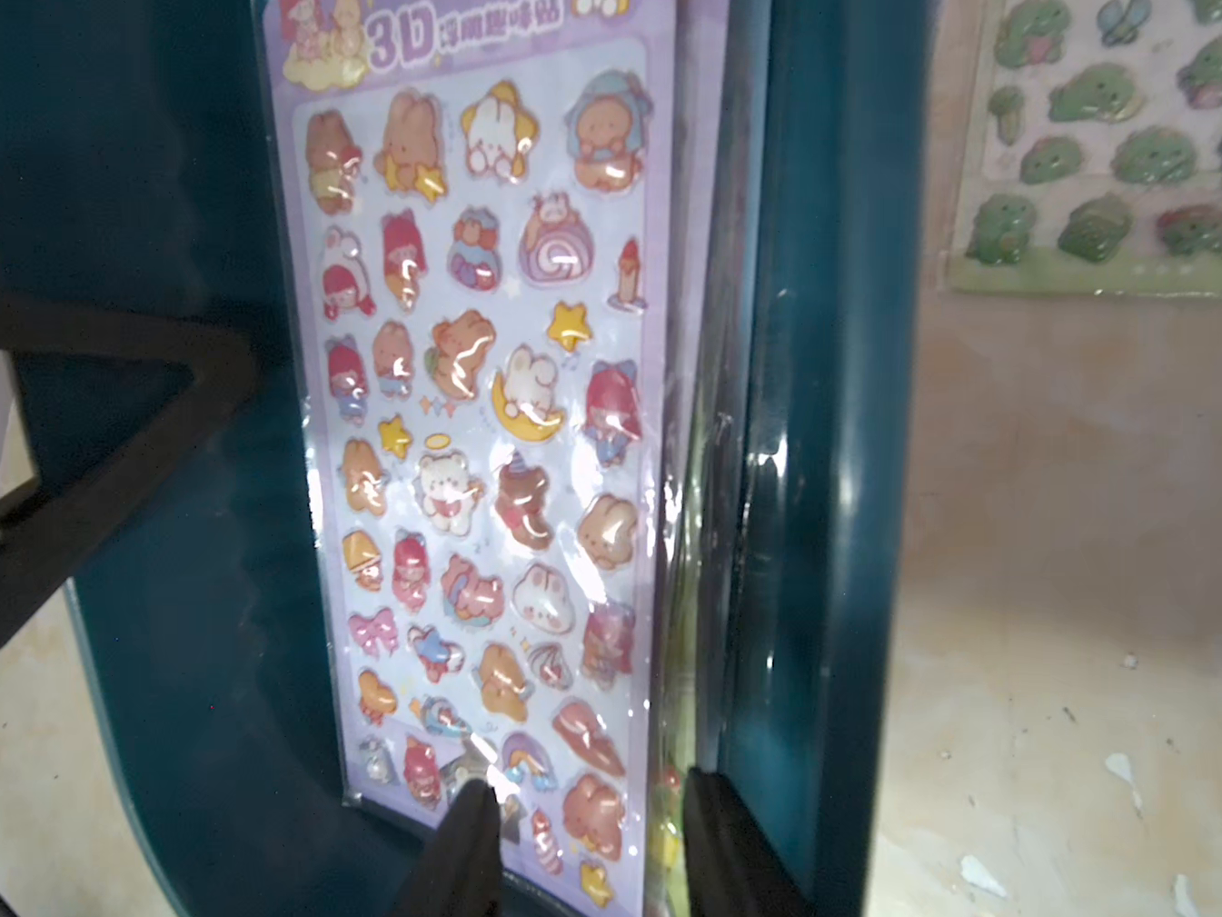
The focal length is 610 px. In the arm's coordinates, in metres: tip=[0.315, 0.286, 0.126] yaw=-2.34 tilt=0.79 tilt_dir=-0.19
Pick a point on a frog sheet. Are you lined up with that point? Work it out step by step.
Frog sheet: at (1214, 127)
Going straight down, the gripper lands at: (680, 764)
Offset right in the picture ≈ 0.119 m
Offset up in the picture ≈ 0.142 m
Picture right, in the arm's axes = (cos(yaw), sin(yaw)) = (cos(-2.34), sin(-2.34)) = (-0.696, -0.718)
Picture up, in the arm's axes = (-sin(yaw), cos(yaw)) = (0.718, -0.696)
Move = offset right × picture right + offset up × picture up = 0.119 × (-0.696, -0.718) + 0.142 × (0.718, -0.696) = (0.019, -0.184) m
New position = tip + move = (0.315, 0.286) + (0.019, -0.184) = (0.334, 0.102) m
Length of the move = √(0.019² + (-0.184)²) = 0.185 m
Lined up (within 0.02 m)? 0.185 ≥ 0.02, so no
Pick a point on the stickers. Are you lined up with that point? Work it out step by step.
Stickers: at (478, 407)
Going straight down, the gripper lands at: (680, 764)
Offset right in the picture ≈ -0.037 m
Offset up in the picture ≈ 0.068 m
Picture right, in the arm's axes = (cos(yaw), sin(yaw)) = (cos(-2.34), sin(-2.34)) = (-0.696, -0.718)
Picture up, in the arm's axes = (-sin(yaw), cos(yaw)) = (0.718, -0.696)
Move = offset right × picture right + offset up × picture up = -0.037 × (-0.696, -0.718) + 0.068 × (0.718, -0.696) = (0.075, -0.021) m
New position = tip + move = (0.315, 0.286) + (0.075, -0.021) = (0.390, 0.265) m
Length of the move = √(0.075² + (-0.021)²) = 0.078 m
Lined up (within 0.02 m)? 0.078 ≥ 0.02, so no
